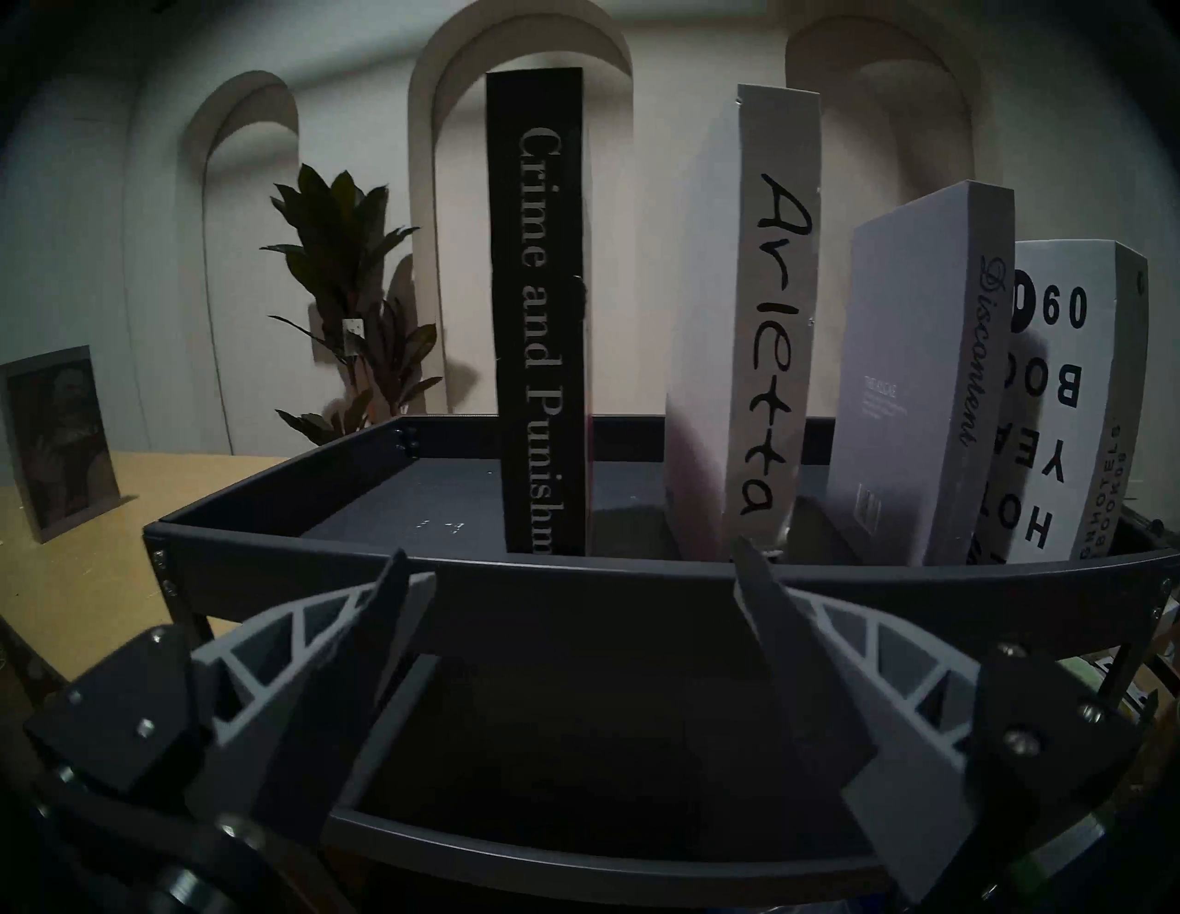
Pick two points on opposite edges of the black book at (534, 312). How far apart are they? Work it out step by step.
Physical span ≈ 4.0 cm
Endpoints: (493, 313), (585, 311)
Span in the image = √((585 - 493)² + (313 - 311)²) = 92 px
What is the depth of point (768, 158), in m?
0.178
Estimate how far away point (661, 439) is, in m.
0.524
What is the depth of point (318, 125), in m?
1.460
